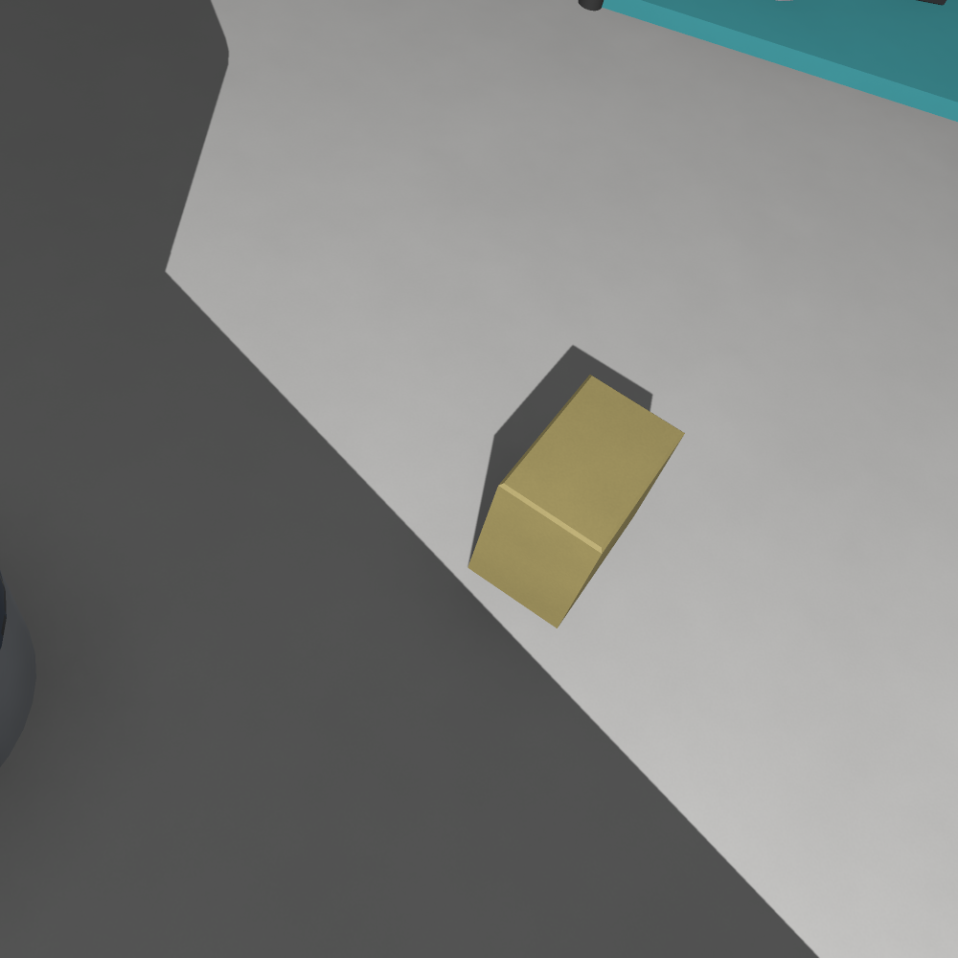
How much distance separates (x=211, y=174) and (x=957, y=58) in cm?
43.6

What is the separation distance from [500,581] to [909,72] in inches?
16.42

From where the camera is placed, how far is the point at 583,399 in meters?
0.303

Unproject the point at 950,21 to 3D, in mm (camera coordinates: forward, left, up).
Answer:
(582, -286, 278)

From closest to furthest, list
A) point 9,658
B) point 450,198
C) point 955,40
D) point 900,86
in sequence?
point 9,658, point 450,198, point 900,86, point 955,40

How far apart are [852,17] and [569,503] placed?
43.9cm

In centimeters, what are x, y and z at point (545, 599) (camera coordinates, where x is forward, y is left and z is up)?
(30.7, -2.1, -3.8)

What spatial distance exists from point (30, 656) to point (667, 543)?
0.686 feet

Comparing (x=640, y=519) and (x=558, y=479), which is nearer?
(x=558, y=479)

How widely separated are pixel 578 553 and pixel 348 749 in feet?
0.291

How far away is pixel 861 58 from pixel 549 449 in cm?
38.7

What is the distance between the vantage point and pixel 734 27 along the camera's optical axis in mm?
530

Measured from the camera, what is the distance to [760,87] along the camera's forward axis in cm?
52.1

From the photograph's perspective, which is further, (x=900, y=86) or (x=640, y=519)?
(x=900, y=86)

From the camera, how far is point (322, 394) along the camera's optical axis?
1.153 ft

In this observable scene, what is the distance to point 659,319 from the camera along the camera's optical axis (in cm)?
40.6

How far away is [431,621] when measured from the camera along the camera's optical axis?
0.309m

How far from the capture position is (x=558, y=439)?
0.959ft

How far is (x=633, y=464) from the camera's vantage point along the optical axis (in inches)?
11.51

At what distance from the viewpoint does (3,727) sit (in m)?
0.253

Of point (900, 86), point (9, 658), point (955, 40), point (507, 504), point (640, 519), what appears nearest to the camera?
point (9, 658)

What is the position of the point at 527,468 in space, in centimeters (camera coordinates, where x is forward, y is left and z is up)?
(28.4, -1.4, 0.3)

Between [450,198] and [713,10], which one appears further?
[713,10]
